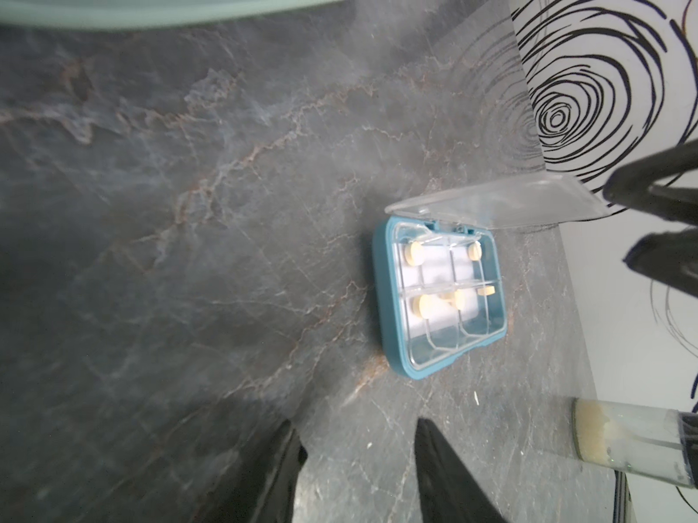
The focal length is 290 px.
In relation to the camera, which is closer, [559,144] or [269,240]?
[269,240]

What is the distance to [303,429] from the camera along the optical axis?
0.330ft

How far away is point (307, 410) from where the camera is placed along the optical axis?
102 mm

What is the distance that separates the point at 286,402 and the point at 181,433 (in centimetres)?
3.1

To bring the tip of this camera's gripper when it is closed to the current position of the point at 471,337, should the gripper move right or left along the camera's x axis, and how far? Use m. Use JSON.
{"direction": "right", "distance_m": 0.065}

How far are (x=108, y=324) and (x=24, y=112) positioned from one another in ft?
0.153

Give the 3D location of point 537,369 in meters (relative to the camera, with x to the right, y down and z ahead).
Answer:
(0.174, 0.094, 0.266)

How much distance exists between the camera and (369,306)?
5.11 inches

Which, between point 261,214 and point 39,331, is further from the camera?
point 261,214

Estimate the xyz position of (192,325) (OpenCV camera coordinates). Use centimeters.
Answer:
(-4.3, 1.7, 8.2)

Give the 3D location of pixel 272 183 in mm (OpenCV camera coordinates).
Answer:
(-27, -26, 105)

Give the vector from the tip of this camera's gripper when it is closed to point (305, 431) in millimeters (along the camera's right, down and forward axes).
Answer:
(-17, 4, 6)

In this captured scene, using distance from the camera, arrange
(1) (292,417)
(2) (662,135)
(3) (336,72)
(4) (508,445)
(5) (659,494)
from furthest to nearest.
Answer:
1. (5) (659,494)
2. (2) (662,135)
3. (4) (508,445)
4. (3) (336,72)
5. (1) (292,417)

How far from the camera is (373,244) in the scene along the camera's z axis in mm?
135

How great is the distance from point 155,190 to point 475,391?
19.3 cm

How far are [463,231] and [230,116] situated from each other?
131 millimetres

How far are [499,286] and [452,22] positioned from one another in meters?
0.208

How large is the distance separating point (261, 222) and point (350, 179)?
0.164 ft

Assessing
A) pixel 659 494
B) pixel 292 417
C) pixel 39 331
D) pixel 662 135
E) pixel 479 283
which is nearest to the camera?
pixel 39 331

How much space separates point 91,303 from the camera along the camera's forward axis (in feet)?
0.225

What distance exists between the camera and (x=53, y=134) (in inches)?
2.69

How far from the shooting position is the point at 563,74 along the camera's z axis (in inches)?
16.12

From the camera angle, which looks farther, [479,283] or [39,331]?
[479,283]

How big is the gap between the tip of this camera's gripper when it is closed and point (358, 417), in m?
0.024

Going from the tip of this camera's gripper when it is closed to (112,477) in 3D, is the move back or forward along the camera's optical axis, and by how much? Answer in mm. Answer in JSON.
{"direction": "back", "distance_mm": 28}

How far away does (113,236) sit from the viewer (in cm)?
7.3

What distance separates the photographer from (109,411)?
6.8 cm
